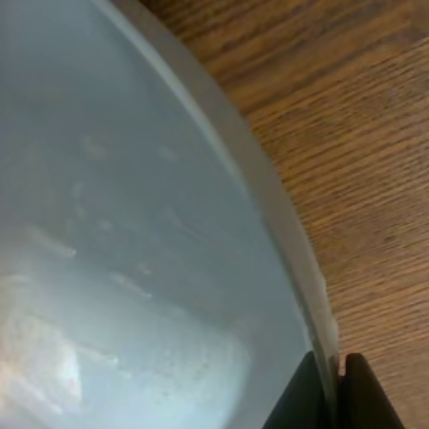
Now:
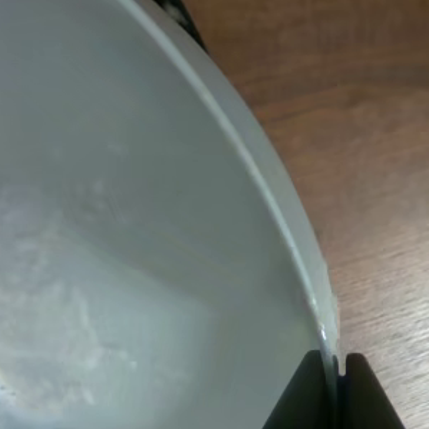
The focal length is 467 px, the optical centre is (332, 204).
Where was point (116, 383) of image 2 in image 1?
out of view
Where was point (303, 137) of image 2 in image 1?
[343, 104]
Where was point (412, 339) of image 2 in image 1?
out of view
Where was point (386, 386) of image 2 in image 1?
out of view
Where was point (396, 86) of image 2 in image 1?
out of view
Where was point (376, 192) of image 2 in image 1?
out of view
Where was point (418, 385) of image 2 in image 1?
out of view
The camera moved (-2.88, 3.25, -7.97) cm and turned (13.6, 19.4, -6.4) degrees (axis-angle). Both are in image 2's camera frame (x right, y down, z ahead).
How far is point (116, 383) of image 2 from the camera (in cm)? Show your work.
Match in image 1: out of view, so can't triangulate
Estimated depth: about 13.8 cm
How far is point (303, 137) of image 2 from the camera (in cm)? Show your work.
Match in image 1: (343, 104)
Lens distortion: small
Without the rotation = (343, 104) rotated by (-13.6, -19.4, 6.4) degrees = (186, 208)
Parallax in x = 186 - 303 = -117 px
Pixels from centre = 186 - 332 = -146 px
Depth = (focal length * move right - pixels from centre * move ahead) / parallax = (467 * (-2.88) - (-146) * (-7.97)) / (-117) = (-1344.96 - 1163.62) / (-117) = -2508.58 / (-117) = 21.4 cm
